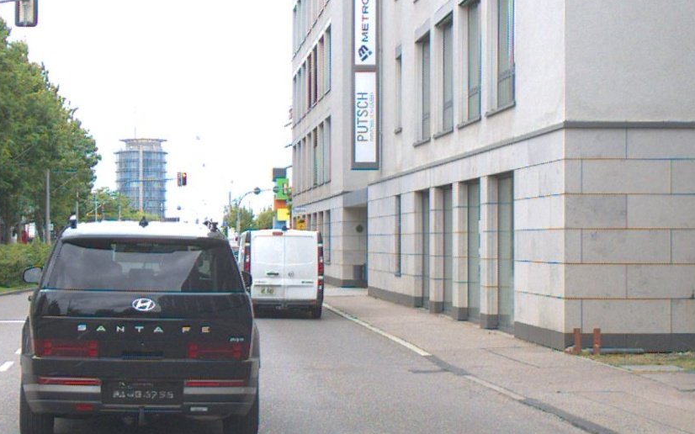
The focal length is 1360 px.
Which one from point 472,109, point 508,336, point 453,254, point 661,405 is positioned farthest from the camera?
point 453,254

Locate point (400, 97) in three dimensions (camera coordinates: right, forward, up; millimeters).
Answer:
(1432, 37252, 3101)

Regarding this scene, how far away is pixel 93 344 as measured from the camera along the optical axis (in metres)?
9.42

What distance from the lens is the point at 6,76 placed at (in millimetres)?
67669

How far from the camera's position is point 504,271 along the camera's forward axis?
26.1 meters

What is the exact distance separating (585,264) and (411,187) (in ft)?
46.8

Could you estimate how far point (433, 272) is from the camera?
31.8 m

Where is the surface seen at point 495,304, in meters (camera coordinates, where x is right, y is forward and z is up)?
(2.77, 26.11, -1.58)

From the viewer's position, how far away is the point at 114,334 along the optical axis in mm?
9457

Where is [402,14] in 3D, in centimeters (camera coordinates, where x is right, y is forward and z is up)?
(144, 3648, 513)

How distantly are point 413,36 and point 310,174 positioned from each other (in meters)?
29.1

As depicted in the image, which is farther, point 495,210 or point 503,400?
point 495,210

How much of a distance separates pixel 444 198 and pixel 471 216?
2.76 metres

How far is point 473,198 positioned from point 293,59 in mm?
43655

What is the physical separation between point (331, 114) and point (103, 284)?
4352 cm

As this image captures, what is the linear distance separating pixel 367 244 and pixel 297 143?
20.2 meters

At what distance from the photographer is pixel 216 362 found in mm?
9570

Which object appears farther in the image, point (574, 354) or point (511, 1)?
point (511, 1)

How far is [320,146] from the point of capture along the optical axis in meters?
58.2

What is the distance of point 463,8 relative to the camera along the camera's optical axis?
28.9 m

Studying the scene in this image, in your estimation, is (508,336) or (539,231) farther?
(508,336)

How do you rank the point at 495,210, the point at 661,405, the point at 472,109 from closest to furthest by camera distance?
the point at 661,405
the point at 495,210
the point at 472,109

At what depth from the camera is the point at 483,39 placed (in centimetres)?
2652
